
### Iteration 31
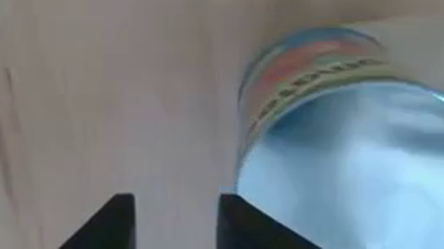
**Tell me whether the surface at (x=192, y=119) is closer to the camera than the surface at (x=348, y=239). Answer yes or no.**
No.

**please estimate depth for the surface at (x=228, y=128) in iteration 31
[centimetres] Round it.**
24 cm from the camera.

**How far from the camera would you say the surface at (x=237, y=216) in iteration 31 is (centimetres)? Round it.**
Somewhere near 10 cm.


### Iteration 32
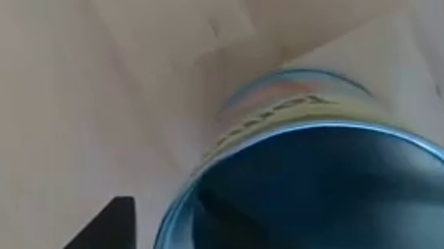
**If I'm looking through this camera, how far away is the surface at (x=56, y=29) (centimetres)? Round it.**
That's 18 cm.


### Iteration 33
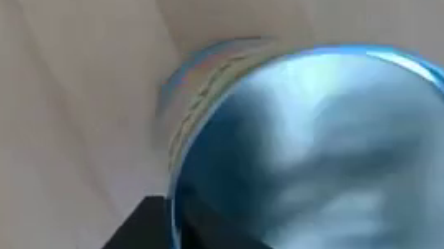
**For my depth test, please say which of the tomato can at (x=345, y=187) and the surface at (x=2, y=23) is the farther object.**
It's the surface at (x=2, y=23).

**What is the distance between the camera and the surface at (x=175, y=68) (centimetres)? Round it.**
Depth: 20 cm.


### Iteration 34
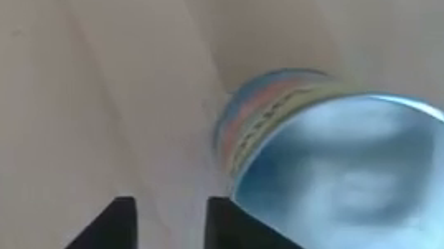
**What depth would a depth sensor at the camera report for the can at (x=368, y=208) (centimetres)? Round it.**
Approximately 13 cm.


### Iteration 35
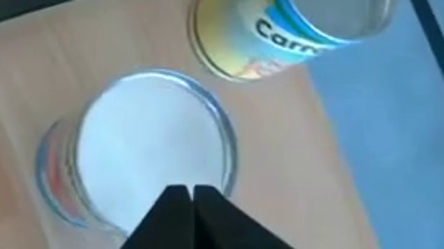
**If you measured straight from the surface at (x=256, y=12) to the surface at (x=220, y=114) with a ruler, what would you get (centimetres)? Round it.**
roughly 7 cm

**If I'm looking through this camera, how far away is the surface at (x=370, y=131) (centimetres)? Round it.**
Depth: 171 cm.

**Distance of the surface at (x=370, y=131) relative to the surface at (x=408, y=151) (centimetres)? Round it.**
Looks like 15 cm.

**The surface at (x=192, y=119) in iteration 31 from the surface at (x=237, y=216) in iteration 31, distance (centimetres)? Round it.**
They're about 14 cm apart.

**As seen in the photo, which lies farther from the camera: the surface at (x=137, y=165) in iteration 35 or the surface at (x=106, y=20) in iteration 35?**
The surface at (x=106, y=20) in iteration 35 is the farther one.

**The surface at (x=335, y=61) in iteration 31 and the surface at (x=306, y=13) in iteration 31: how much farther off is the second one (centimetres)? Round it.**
About 5 cm further away.

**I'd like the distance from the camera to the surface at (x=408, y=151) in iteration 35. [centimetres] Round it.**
The depth is 177 cm.

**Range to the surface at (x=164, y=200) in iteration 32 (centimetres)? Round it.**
I'd say 19 cm.

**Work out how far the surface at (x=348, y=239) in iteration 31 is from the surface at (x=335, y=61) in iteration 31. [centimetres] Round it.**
Close to 5 cm.

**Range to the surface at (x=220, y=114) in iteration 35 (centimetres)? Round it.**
I'd say 22 cm.

